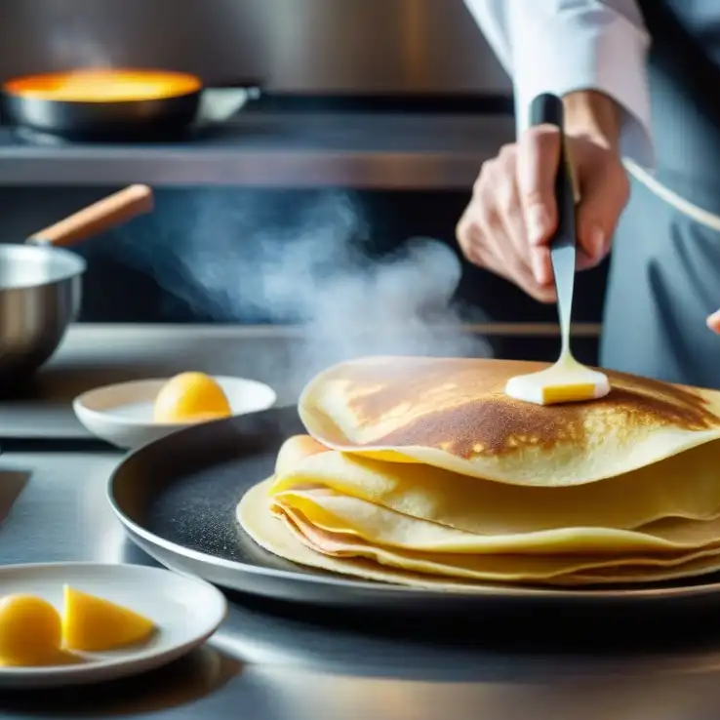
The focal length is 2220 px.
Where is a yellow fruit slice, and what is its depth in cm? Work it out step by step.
Pixel: (100, 623)
Endpoints: (63, 615), (151, 634)
Span in pixels = √((151 - 63)² + (634 - 615)²) = 90 px
True span ≈ 4.1 cm
Distance from the camera = focal length · true span / span in pixels = 2220 · 4.1 / 90 = 101.1 cm
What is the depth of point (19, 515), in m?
1.212
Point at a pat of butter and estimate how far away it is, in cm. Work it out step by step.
Pixel: (559, 384)
Endpoints: (506, 388), (609, 381)
Span in pixels = √((609 - 506)² + (388 - 381)²) = 103 px
True span ≈ 5.6 cm
Distance from the camera = focal length · true span / span in pixels = 2220 · 5.6 / 103 = 120.7 cm
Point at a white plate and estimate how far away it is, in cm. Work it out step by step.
Pixel: (137, 408)
Endpoints: (77, 418), (275, 393)
Span in pixels = √((275 - 77)² + (418 - 393)²) = 200 px
True span ≈ 12.9 cm
Distance from the camera = focal length · true span / span in pixels = 2220 · 12.9 / 200 = 143.2 cm
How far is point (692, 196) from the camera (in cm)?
172.3
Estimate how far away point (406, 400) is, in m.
1.256
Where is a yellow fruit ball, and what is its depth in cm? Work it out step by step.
Pixel: (190, 400)
Endpoints: (153, 404), (226, 398)
Span in pixels = √((226 - 153)² + (404 - 398)²) = 73 px
True span ≈ 4.7 cm
Distance from the camera = focal length · true span / span in pixels = 2220 · 4.7 / 73 = 142.9 cm
